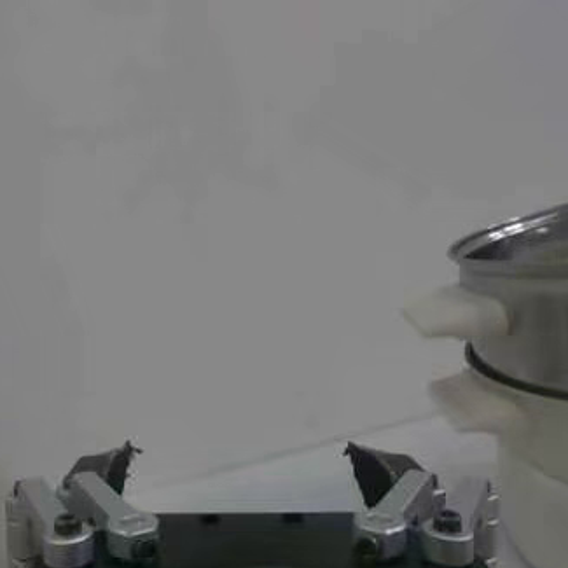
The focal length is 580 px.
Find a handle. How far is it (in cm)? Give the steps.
Location: (458, 313)
Opposite edges: (404, 307), (507, 316)
Span in the image = sqrt((507 - 404)**2 + (316 - 307)**2) = 103 px
Actual span ~ 6.7 cm
Distance from the camera = focal length * actual span / span in the image = 580 * 6.7 / 103 = 37.7 cm
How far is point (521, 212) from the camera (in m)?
0.653
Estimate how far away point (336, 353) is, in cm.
67.6
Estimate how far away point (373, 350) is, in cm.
67.6
